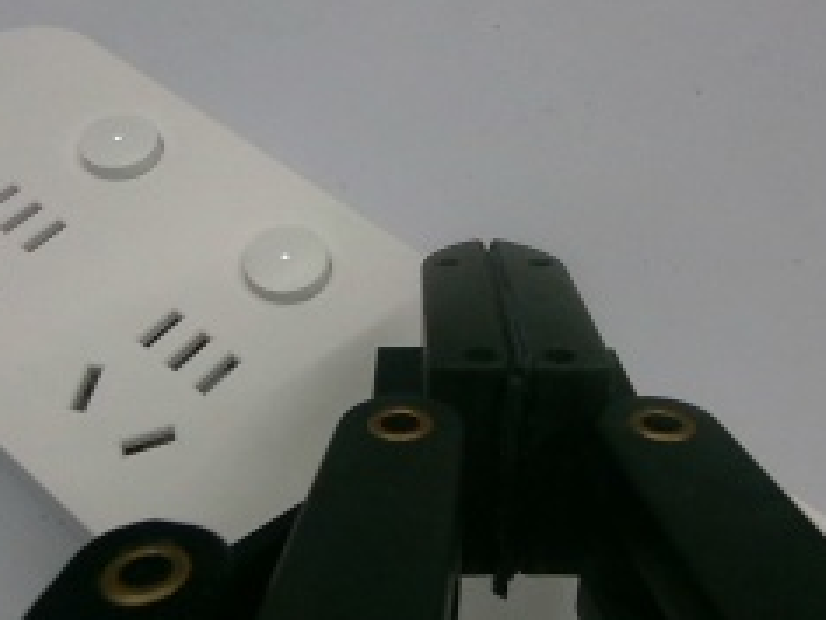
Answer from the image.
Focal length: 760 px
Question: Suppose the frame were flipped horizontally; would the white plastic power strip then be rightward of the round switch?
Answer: yes

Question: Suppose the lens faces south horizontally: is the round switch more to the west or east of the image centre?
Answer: east

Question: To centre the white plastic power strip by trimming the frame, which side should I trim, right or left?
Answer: right

